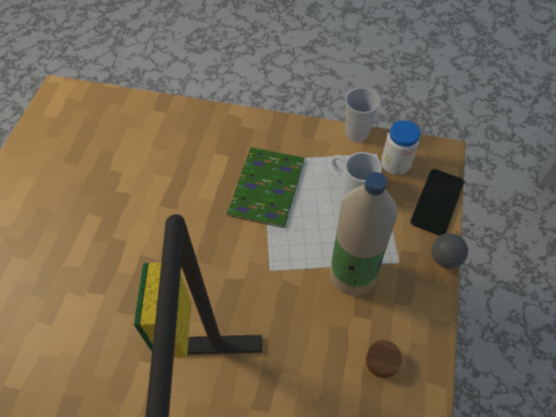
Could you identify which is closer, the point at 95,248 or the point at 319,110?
the point at 95,248

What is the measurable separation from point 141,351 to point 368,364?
15.73 inches

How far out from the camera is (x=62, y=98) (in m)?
1.28

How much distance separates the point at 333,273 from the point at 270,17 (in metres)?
2.14

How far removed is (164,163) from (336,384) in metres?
0.59

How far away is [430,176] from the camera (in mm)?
1134

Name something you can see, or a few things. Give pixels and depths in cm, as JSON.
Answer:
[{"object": "ball", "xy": [449, 251], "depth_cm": 98.0}, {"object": "book", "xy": [266, 188], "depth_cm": 112.1}]

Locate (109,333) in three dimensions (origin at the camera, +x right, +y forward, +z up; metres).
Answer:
(-0.306, 0.968, -0.225)

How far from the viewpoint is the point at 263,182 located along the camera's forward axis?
113.0cm

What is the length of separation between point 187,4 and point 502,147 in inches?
69.57

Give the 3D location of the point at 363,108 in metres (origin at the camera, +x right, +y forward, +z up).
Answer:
(0.188, 1.175, 0.220)

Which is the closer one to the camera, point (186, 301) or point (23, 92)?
point (186, 301)

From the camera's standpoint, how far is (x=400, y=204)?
1.11 m

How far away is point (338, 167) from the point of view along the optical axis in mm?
1125

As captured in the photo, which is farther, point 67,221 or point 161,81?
point 161,81

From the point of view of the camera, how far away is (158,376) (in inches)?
19.27

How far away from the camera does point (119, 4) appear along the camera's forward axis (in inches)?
113.38

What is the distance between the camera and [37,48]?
2705 mm
